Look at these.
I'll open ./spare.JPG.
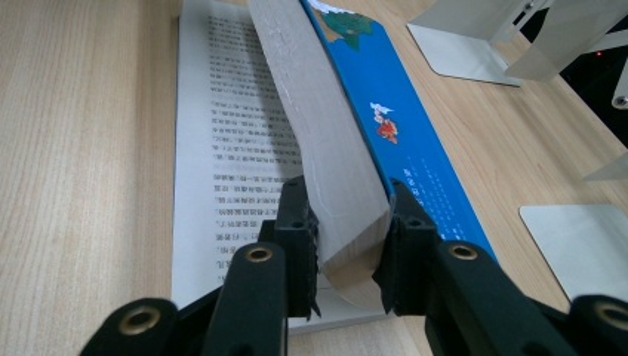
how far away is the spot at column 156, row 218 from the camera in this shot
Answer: roughly 16.1 cm
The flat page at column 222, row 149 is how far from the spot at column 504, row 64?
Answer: roughly 37.7 cm
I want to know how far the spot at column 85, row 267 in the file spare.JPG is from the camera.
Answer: roughly 13.9 cm
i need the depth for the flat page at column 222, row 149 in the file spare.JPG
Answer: roughly 19.6 cm
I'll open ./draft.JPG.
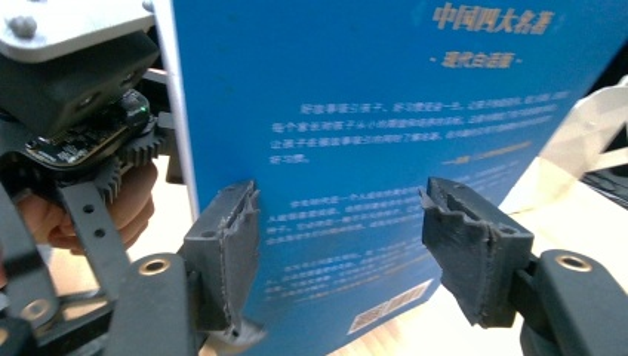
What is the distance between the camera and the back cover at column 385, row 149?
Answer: roughly 12.7 cm
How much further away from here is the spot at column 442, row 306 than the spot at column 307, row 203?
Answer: roughly 13.1 cm
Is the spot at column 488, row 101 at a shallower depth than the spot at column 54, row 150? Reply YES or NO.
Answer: NO
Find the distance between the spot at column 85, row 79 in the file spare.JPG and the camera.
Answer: roughly 19.2 cm
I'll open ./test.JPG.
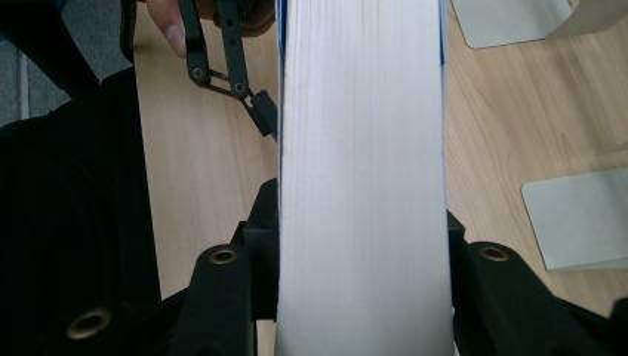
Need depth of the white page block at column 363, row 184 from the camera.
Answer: roughly 7.1 cm
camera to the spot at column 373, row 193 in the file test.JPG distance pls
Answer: roughly 7.1 cm
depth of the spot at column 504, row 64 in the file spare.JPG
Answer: roughly 39.9 cm
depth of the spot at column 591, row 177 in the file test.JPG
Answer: roughly 31.9 cm
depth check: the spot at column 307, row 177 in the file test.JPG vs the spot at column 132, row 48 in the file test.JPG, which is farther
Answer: the spot at column 132, row 48 in the file test.JPG
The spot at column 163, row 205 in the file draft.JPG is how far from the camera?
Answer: roughly 32.3 cm
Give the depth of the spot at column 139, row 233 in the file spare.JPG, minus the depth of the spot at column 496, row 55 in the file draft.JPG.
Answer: 3.5 cm
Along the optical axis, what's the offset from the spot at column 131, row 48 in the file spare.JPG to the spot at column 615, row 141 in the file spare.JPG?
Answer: roughly 16.5 cm
